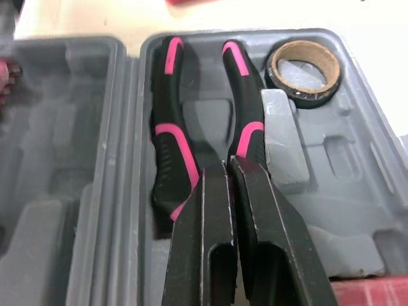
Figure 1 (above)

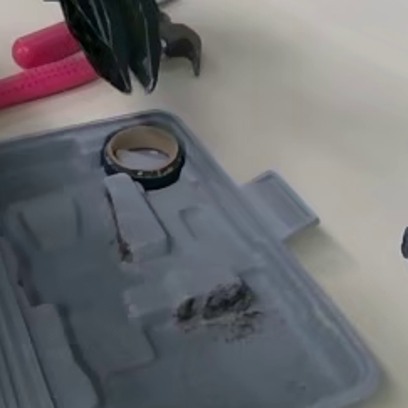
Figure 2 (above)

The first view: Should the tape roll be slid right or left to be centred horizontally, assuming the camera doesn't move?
Left
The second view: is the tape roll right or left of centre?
Left
